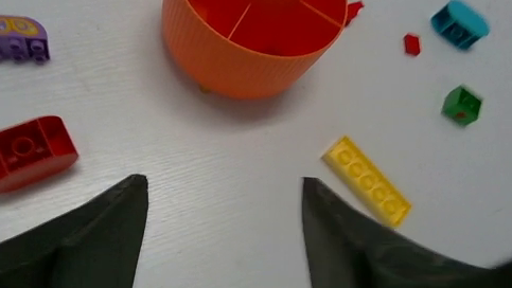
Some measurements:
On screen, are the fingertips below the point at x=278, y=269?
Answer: No.
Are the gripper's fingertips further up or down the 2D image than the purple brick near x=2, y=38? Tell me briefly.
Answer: The gripper's fingertips are further down in the 2D image.
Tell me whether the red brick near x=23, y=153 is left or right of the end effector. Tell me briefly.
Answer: The red brick near x=23, y=153? left.
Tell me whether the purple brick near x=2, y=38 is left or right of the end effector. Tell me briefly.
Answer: The purple brick near x=2, y=38? left.
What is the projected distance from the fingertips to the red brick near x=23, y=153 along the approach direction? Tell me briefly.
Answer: 87 mm more.
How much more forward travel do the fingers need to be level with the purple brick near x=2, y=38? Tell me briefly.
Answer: Roughly 174 mm ahead of the tips.
